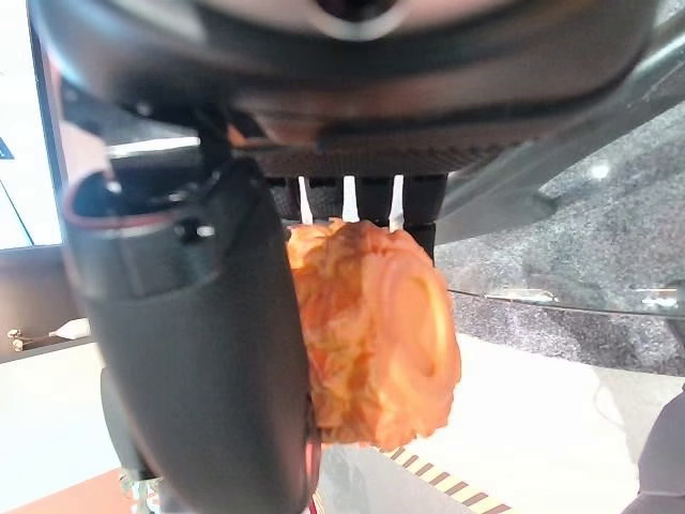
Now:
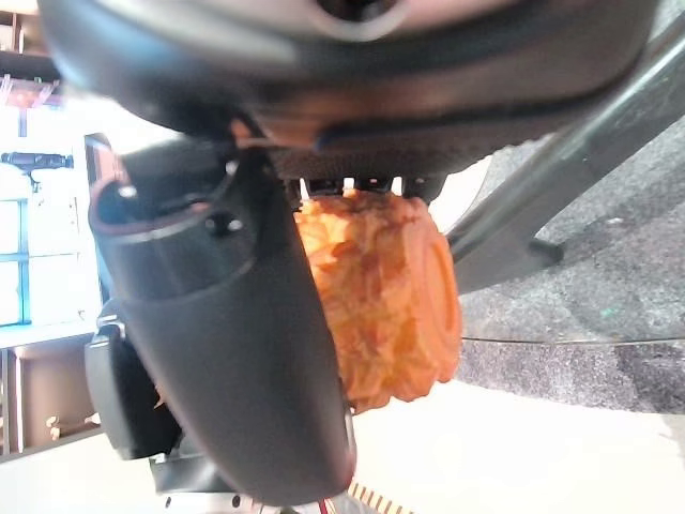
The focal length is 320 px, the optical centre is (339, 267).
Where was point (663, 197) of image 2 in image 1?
[671, 160]
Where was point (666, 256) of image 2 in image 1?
[658, 222]
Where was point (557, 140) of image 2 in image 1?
hidden
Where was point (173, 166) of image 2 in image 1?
moved
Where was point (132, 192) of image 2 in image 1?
on the gripper
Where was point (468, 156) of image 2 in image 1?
on the gripper
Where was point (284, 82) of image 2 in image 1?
on the gripper
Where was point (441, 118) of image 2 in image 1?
on the gripper
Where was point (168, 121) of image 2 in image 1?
on the gripper
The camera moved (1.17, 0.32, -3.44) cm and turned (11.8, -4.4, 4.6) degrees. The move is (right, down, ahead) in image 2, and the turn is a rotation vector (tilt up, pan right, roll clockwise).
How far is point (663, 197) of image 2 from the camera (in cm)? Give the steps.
Match in image 1: (671, 160)
Lens distortion: too large to triangulate
Estimated depth ≈ 43.4 cm
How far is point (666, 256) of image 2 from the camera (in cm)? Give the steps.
Match in image 1: (658, 222)
Lens distortion: small
Without the rotation = (658, 222) rotated by (-11.8, 4.4, -4.6) degrees = (703, 259)
Shift in x = 703 - 666 = 37 px
Pixels from centre = 703 - 339 = 364 px
Depth = (focal length × move right - pixels from centre × move ahead) / shift = (320 × 1.17 - 364 × (-3.44)) / 37 = (374.4 - (-1252.16)) / 37 = 1626.56 / 37 = 44.0 cm
